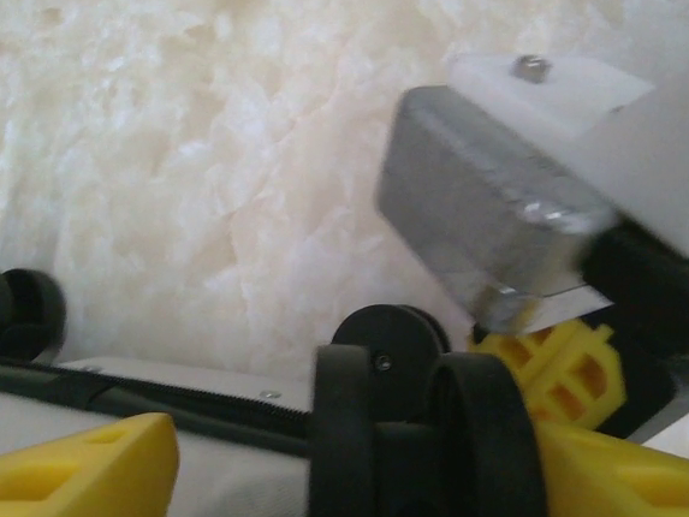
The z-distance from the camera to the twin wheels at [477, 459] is 7.2 cm.
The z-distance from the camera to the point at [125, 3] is 31.7 cm.
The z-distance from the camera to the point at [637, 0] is 25.2 cm.
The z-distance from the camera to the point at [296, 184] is 28.6 cm.
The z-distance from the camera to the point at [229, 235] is 29.3 cm.
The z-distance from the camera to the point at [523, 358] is 13.8 cm.
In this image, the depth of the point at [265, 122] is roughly 29.2 cm.
